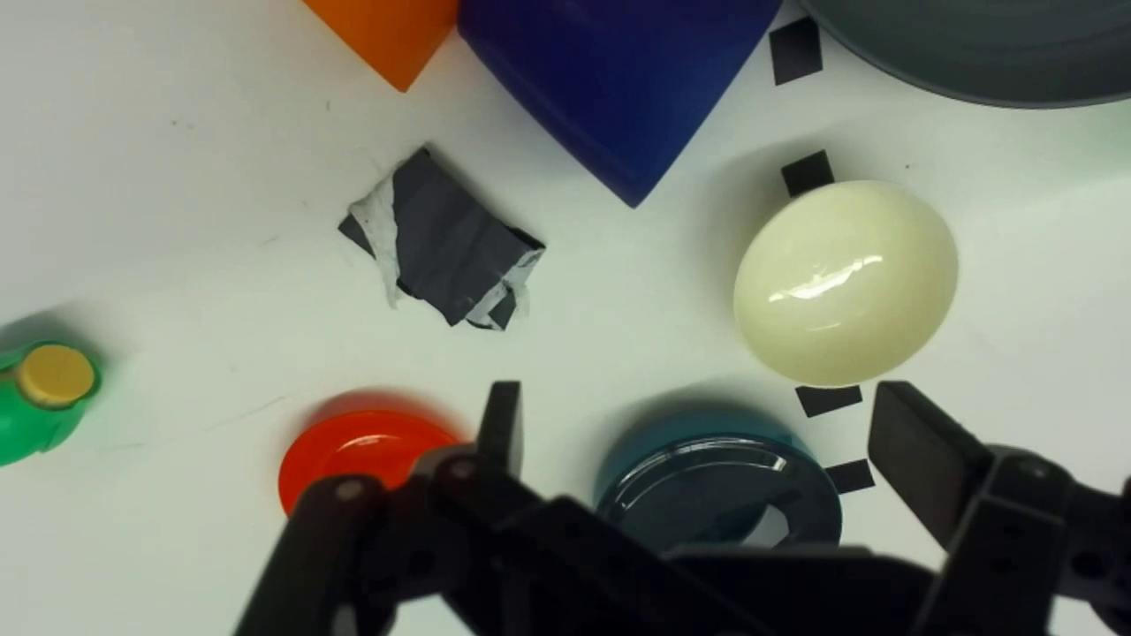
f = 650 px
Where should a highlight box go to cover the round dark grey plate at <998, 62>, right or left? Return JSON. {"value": "right"}
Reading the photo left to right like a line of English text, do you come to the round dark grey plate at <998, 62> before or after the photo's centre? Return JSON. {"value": "after"}
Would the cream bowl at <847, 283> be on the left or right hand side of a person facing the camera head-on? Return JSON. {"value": "left"}
